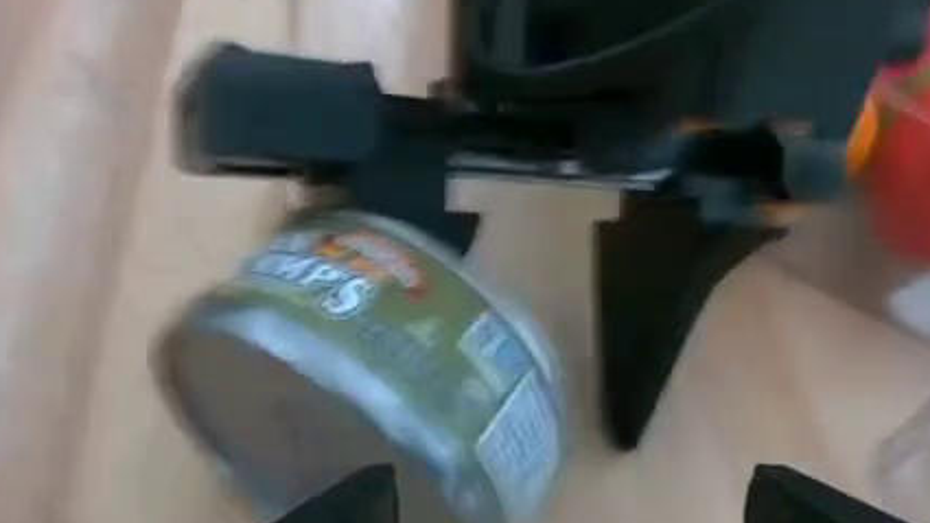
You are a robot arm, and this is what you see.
the can at (364, 410) vertical displacement from gripper boresight, wrist camera: Up: 0.7 cm
fingertips to the can at (364, 410) along approach axis: 1.3 cm
the can at (364, 410) lateral side vs the fingertips: Left
